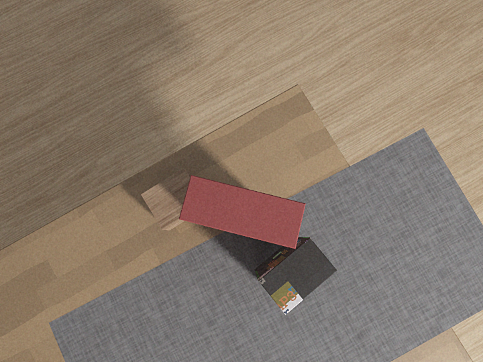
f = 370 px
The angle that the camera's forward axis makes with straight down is 8°.
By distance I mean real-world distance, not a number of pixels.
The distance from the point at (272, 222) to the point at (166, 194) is 0.24 metres.
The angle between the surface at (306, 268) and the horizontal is 0°.
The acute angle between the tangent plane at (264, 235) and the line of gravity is 90°.
